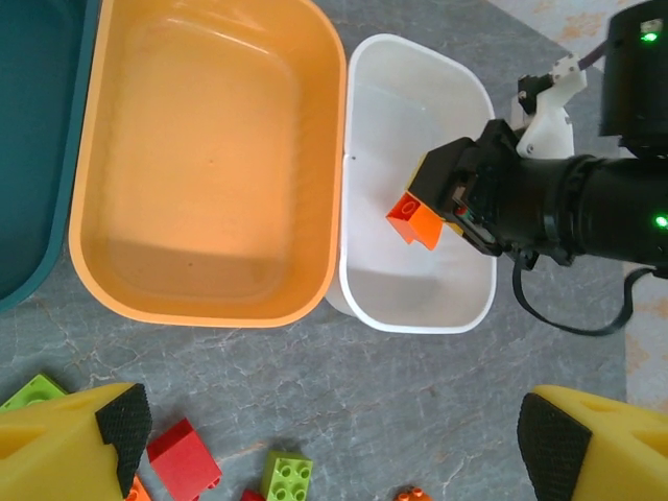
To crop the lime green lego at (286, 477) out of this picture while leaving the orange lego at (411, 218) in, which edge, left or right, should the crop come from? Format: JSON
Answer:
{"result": "left"}
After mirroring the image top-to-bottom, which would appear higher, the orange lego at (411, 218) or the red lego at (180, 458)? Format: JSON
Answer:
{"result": "the red lego"}
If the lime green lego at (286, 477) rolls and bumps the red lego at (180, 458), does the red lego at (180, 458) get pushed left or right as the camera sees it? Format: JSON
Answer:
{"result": "left"}
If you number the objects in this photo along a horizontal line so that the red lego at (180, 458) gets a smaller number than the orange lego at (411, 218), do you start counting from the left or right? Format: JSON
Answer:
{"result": "left"}
